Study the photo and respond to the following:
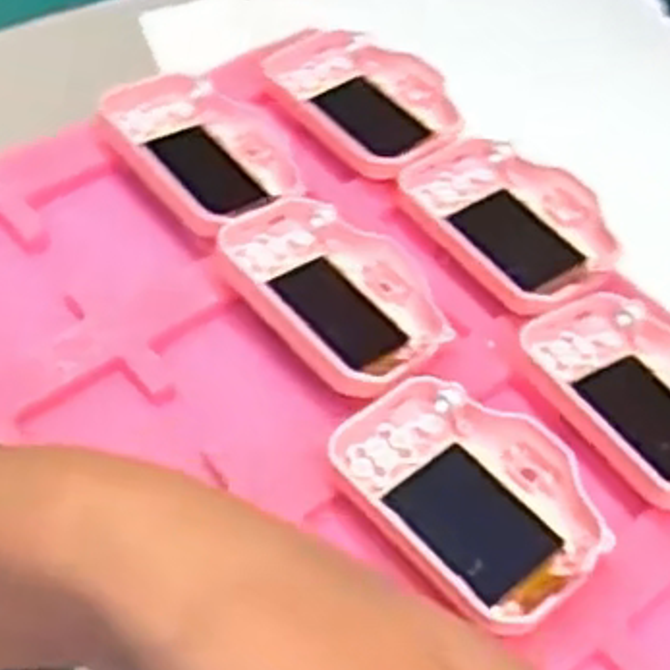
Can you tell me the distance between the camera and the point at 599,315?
43.4cm

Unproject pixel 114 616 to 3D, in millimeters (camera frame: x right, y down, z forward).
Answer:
(-45, 57, 250)

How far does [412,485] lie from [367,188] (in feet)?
0.46

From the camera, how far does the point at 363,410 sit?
391mm

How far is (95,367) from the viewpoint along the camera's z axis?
413 mm

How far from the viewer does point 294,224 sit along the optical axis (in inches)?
17.45

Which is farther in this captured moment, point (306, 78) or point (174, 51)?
point (174, 51)

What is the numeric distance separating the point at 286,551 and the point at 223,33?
1.206 ft

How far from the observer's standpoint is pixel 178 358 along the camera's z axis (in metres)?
0.42

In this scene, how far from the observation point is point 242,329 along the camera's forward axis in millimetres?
421

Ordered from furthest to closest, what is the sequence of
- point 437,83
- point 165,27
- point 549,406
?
point 165,27 > point 437,83 > point 549,406

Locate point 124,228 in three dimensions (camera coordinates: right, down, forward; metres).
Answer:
(-0.080, -0.041, 0.450)

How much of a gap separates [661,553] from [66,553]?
0.665 feet

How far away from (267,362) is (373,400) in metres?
0.04

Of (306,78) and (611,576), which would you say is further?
(306,78)

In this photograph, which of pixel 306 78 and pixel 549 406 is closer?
pixel 549 406

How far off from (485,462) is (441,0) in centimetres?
28.8

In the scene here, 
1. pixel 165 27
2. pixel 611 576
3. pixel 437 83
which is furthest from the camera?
pixel 165 27

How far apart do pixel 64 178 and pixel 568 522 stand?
0.23 metres

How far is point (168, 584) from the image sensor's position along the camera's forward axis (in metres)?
0.25

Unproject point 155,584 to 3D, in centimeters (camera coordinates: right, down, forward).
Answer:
(-3.7, 5.1, 24.9)

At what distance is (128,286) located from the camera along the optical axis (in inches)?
16.98

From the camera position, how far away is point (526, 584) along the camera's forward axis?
1.178ft
